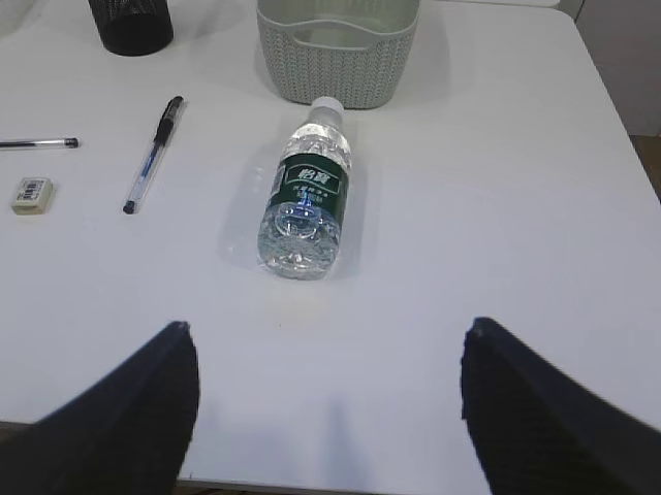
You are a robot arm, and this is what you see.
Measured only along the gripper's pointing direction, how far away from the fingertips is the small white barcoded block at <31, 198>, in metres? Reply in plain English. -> The gripper's remaining advance to be level with the small white barcoded block at <31, 198> is 0.293 m.
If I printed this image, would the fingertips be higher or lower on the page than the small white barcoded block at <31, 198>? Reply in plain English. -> The fingertips are lower in the image.
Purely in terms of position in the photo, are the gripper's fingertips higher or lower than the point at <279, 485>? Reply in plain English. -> In the photo, the gripper's fingertips appear higher than the point at <279, 485>.
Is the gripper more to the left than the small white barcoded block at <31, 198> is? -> No
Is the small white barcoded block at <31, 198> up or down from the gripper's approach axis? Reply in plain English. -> In the tool frame, the vertical direction toward the small white barcoded block at <31, 198> is down.
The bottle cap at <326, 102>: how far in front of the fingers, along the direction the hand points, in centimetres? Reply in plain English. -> In the pointing direction, the distance still to close between the jaws and the bottle cap at <326, 102> is 36.3 cm.
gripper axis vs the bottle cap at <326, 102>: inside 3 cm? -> Yes
